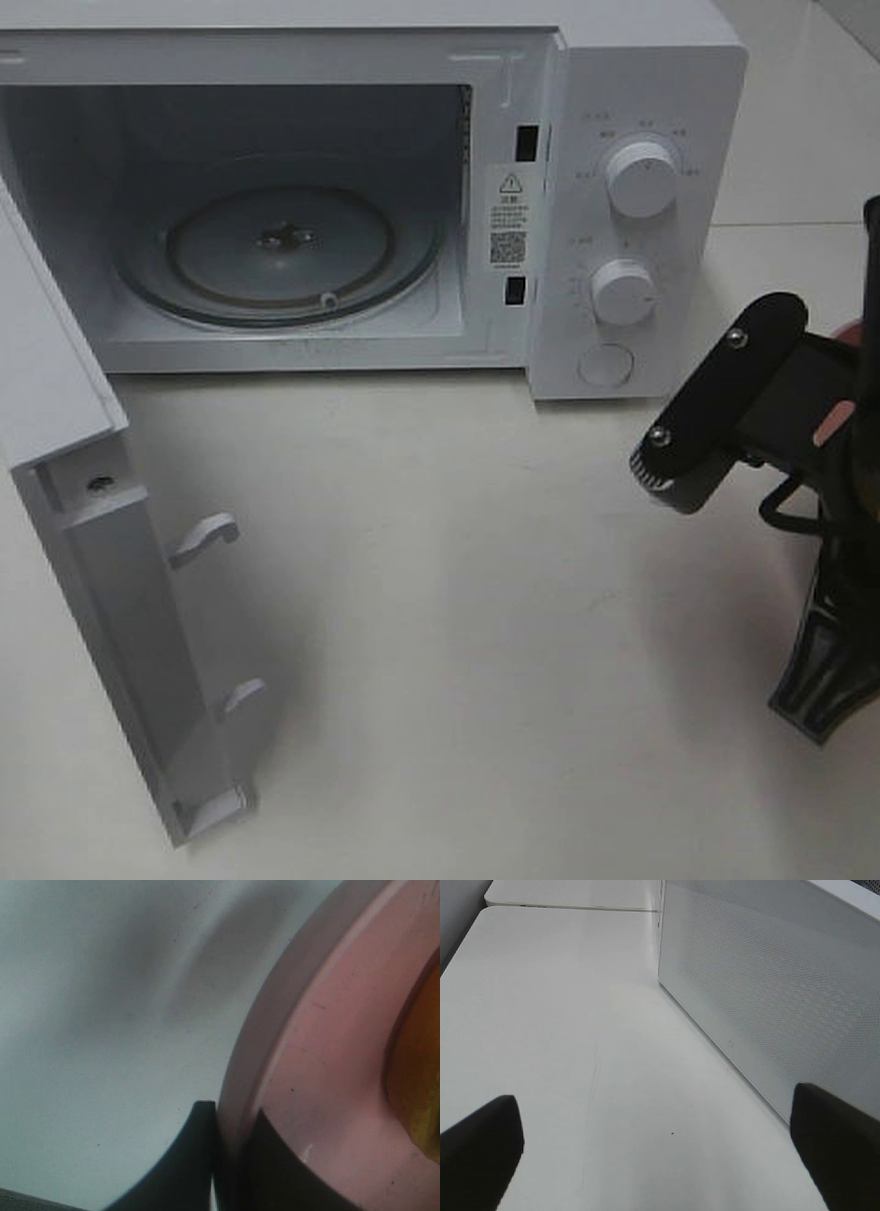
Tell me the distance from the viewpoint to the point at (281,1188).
0.07 metres.

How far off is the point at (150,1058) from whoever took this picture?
0.21 metres.

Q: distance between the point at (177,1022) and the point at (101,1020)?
0.04 metres.

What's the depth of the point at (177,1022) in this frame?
0.21 metres.

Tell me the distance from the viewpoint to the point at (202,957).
0.20 metres.

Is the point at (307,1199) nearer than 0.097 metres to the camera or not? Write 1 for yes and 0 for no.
1

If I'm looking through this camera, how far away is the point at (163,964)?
0.19 metres.

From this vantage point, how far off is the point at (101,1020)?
0.19 metres.

